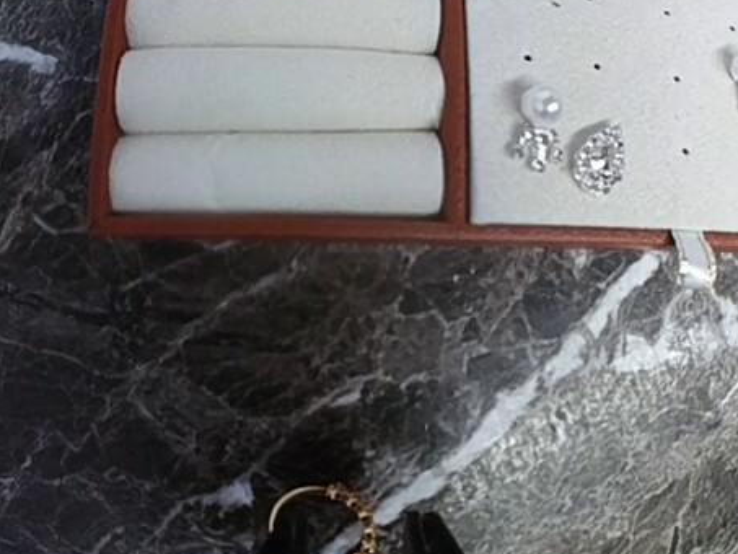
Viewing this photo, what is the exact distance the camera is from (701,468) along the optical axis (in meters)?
0.123

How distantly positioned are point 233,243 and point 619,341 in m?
0.087

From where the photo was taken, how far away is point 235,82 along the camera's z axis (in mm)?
87

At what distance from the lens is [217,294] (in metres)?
0.109

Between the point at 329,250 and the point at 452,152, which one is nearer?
the point at 452,152

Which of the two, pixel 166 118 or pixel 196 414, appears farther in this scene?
pixel 196 414

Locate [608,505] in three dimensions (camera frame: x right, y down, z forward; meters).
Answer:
(0.058, 0.056, 0.120)

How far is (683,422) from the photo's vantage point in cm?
12.1

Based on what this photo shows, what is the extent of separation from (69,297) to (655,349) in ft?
0.431

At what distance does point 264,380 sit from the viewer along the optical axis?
111 mm

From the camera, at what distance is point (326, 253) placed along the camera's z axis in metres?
0.111

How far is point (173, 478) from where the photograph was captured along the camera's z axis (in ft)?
0.359

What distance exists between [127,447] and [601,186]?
4.18 inches

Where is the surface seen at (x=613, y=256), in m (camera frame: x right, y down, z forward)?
(0.055, -0.004, 0.117)

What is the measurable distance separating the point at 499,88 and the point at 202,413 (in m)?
0.084

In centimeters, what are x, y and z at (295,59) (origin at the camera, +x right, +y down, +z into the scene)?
(-1.2, -3.6, 8.8)

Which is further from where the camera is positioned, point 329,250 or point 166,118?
point 329,250

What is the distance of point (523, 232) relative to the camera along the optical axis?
0.090 meters

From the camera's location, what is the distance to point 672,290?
0.119 meters

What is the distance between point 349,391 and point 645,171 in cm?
7.1
